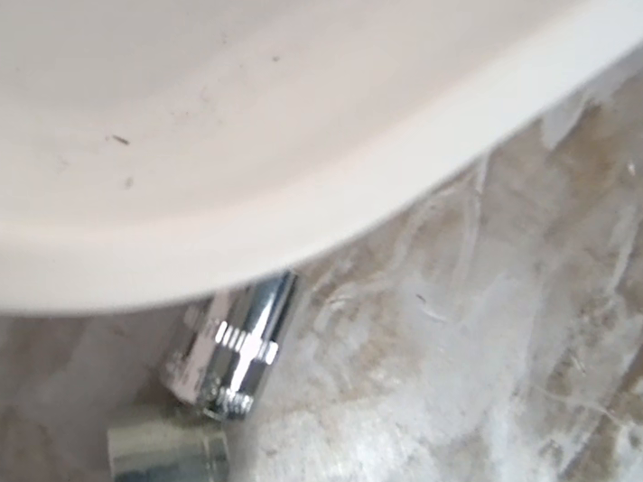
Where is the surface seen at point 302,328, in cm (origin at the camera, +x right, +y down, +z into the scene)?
(-0.5, 1.5, 11.8)

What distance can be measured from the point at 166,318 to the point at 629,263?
9.6 centimetres

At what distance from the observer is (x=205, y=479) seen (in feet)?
0.33

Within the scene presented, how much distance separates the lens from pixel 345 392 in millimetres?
123

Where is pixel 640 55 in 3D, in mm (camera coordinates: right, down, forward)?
(62, -36, 139)

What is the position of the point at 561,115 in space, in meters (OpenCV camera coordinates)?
(0.046, -0.024, 0.133)

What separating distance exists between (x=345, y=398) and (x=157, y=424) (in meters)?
0.04

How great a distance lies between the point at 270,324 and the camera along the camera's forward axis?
0.334 feet

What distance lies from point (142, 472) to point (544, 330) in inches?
3.33

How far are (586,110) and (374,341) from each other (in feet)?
0.20

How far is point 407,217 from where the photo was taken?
12.4 cm

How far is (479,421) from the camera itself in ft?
0.44

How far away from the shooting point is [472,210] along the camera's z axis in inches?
5.07

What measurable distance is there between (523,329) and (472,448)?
24 mm

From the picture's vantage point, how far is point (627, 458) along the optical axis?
0.15m

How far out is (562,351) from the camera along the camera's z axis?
0.457 feet

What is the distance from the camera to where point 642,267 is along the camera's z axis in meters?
0.14

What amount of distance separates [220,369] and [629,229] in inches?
3.62
